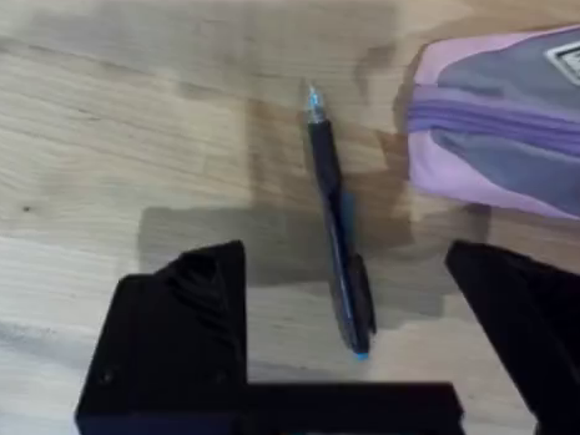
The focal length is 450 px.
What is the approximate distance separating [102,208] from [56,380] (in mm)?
101

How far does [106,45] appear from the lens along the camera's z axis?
198 millimetres

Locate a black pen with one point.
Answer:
[339, 248]

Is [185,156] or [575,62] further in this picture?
[185,156]

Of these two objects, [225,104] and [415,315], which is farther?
[415,315]

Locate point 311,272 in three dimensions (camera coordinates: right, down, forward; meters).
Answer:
(0.011, 0.029, 0.245)

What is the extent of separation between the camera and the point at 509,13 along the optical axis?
0.750 ft

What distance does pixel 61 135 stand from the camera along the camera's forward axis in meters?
0.20

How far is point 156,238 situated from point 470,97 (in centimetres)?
15.3

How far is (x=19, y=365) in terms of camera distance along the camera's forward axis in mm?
229

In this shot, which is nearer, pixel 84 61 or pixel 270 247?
pixel 84 61

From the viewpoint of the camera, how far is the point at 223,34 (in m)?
0.21

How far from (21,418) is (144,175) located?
15.5 centimetres

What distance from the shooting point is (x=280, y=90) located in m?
0.22

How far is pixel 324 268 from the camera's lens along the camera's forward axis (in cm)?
24.6

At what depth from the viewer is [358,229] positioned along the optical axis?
0.24 meters

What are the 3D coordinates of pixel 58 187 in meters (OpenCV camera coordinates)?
(-0.111, -0.014, 0.209)

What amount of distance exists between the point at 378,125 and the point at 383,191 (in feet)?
0.11

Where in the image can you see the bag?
[548, 131]
